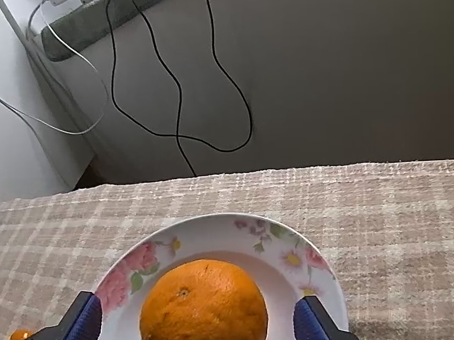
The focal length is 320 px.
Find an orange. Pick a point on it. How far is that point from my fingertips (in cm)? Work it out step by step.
Where the fingertips would meet: at (197, 303), depth ≈ 12.9 cm
Orange: at (203, 315), depth ≈ 15.1 cm
Forward = object depth - fingertip depth = 15.1 - 12.9 = 2.2 cm
Right of the fingertips ≈ 0.3 cm
Down from the fingertips ≈ 1.2 cm
Distance = √(forward² + right² + down²) = √(2.2² + 0.3² + 1.2²) = 2.5 cm
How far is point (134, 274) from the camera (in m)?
0.239
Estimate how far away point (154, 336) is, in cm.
15.8
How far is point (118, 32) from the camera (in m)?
0.470
